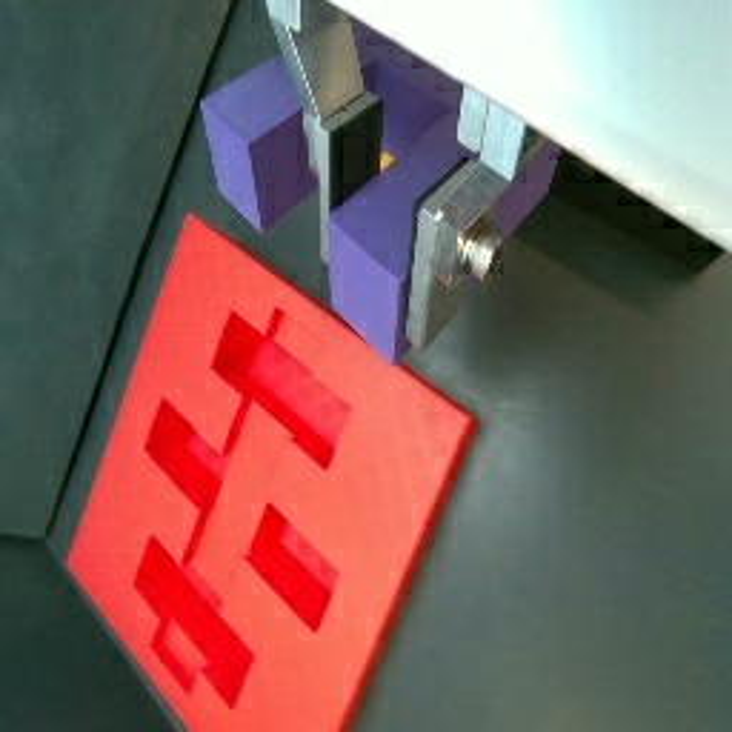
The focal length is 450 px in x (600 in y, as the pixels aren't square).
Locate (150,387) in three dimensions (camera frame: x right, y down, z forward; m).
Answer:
(-0.154, 0.010, 0.331)

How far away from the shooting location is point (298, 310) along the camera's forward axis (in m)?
0.290

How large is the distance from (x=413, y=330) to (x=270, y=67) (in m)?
0.113

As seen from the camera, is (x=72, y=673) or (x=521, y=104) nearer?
(x=521, y=104)

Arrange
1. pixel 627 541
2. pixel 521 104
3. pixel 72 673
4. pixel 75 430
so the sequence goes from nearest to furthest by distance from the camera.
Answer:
pixel 521 104 → pixel 627 541 → pixel 72 673 → pixel 75 430

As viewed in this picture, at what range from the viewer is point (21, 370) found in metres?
0.390

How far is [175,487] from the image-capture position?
12.47 inches

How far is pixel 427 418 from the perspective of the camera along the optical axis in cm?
25.5

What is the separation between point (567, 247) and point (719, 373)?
98 millimetres

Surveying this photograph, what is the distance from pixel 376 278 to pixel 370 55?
99 mm

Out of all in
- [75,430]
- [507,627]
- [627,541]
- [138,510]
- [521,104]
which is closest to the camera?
[521,104]

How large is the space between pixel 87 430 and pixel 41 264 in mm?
122

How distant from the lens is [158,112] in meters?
0.386

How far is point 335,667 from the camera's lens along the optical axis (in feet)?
0.870

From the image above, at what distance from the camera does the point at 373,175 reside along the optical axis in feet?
0.518

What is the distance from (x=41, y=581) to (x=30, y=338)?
0.169m

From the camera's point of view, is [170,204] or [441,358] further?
[170,204]

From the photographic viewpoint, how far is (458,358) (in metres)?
0.303

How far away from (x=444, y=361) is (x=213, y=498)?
0.182 meters

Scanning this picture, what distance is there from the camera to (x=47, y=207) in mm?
371

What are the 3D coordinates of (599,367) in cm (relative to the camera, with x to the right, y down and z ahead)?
(14.8, -0.1, 27.2)

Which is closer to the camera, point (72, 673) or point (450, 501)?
point (450, 501)

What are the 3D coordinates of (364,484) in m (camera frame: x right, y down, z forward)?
(0.004, 0.051, 0.266)
